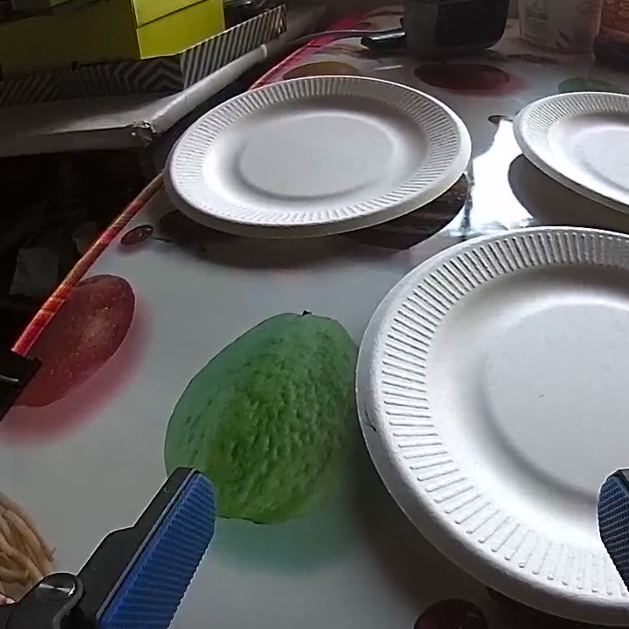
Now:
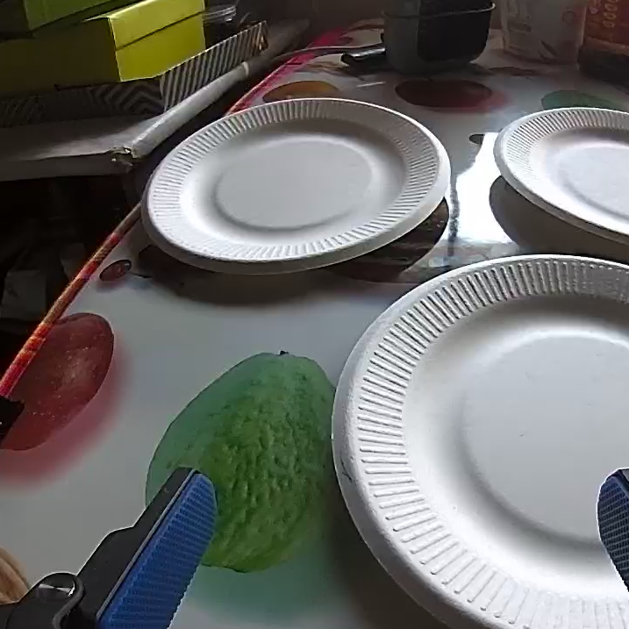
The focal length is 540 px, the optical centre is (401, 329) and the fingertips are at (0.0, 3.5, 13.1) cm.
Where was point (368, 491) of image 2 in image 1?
[392, 442]
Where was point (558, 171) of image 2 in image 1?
[575, 151]
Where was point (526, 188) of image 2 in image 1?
[545, 164]
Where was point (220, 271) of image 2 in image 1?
[243, 235]
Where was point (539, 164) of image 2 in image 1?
[557, 143]
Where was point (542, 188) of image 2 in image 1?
[561, 165]
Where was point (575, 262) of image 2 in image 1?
[594, 234]
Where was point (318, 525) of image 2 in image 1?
[339, 477]
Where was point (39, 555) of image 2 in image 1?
[53, 509]
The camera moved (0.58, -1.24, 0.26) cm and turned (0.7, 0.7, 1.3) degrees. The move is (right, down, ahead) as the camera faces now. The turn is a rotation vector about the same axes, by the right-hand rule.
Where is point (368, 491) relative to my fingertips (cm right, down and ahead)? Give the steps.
Match in image 1: (392, 442)
Lens distortion: too large to triangulate
Depth by eye ≈ 15.2 cm
Right of the camera ≈ -1.0 cm
Down from the camera ≈ 4.7 cm
From the fingertips = (right, down, depth) - fingertips = (-1.0, 4.7, 15.2) - (0.0, 3.5, 13.1) = (-1.0, 1.2, 2.1) cm
Between the fingers? no
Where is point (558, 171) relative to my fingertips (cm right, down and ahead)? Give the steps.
Match in image 1: (575, 151)
Lens distortion: too large to triangulate
Depth by eye ≈ 30.4 cm
Right of the camera ≈ 9.4 cm
Down from the camera ≈ -9.4 cm
From the fingertips = (right, down, depth) - fingertips = (9.4, -9.4, 30.4) - (0.0, 3.5, 13.1) = (9.4, -12.9, 17.3) cm
Between the fingers? no
